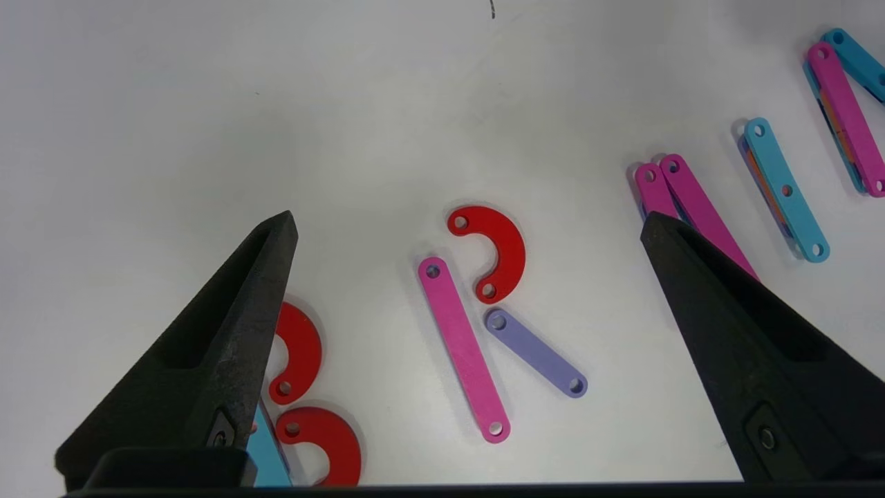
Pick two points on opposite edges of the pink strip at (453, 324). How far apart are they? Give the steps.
Physical span ≈ 13.1 cm
Edge pixels: (427, 258), (500, 441)
Span in the image = √((500 − 427)² + (441 − 258)²) = 197 px
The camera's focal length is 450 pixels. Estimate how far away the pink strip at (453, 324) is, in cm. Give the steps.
Depth = focal length × physical span / span in the image = 450 × 13.1 / 197 = 29.9 cm
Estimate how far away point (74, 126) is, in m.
0.288
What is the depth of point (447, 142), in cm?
31.5
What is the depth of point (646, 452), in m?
0.320
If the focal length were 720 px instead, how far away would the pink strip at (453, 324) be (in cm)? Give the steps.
Depth = focal length × physical span / span in the image = 720 × 13.1 / 197 = 47.9 cm
